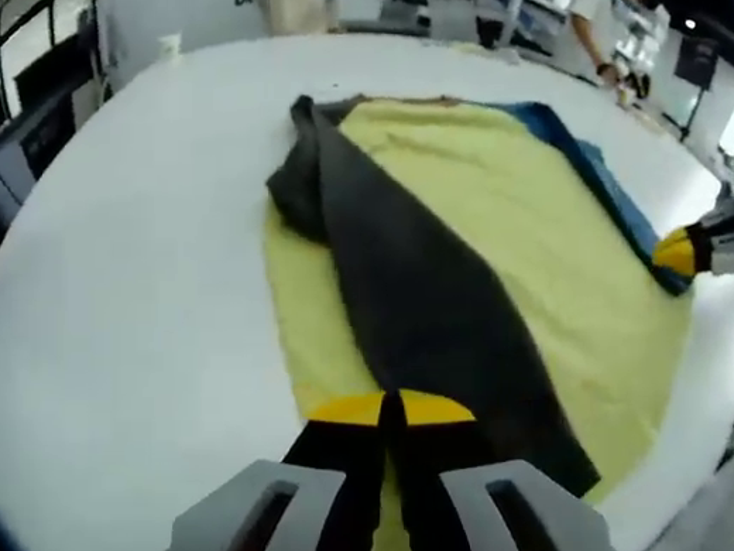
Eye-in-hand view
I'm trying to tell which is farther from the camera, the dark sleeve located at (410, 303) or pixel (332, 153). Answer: Pixel (332, 153) lies farther out.
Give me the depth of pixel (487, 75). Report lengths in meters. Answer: It's about 0.515 m away.
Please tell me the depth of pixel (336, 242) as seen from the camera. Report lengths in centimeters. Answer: Depth: 17.0 cm.
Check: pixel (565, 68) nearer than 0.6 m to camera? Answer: no
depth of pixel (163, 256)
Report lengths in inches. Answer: 6.6 in, roughly.
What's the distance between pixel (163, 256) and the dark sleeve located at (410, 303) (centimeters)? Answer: About 16.0 cm, straight-line.
